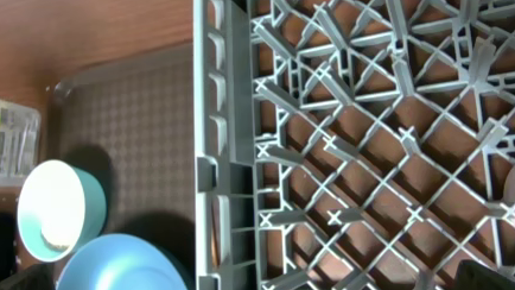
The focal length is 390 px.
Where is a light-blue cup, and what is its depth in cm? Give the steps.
Pixel: (63, 202)
Edges: (62, 162), (62, 257)
Apparent size = 257 − 162 = 95 px
Real size ≈ 11.6 cm
Depth = focal length × real size / apparent size = 390 × 11.6 / 95 = 47.6 cm
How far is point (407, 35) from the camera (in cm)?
33.4
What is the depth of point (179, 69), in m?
0.460
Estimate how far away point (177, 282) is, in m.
0.418
